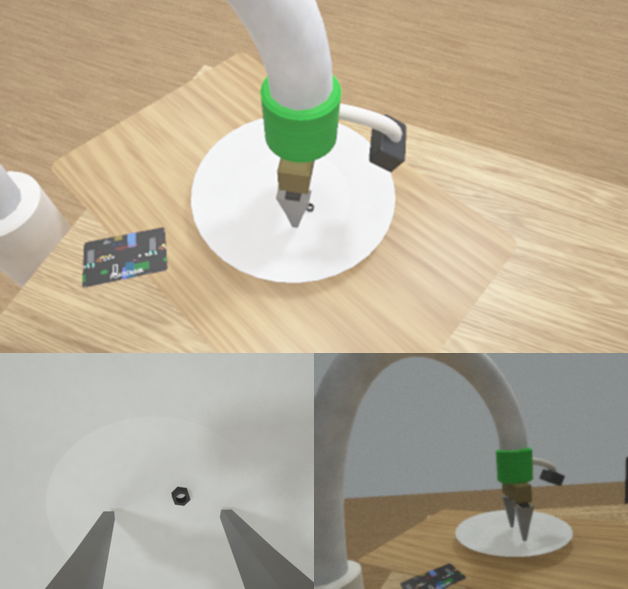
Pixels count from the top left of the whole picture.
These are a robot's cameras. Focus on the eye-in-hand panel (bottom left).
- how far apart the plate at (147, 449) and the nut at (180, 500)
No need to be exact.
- 37 mm
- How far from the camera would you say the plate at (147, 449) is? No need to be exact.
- 106 mm
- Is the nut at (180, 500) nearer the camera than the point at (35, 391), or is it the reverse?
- the point at (35, 391)
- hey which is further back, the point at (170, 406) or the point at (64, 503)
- the point at (64, 503)
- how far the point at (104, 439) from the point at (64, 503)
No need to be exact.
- 49 mm
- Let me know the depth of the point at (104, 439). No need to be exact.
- 103 mm
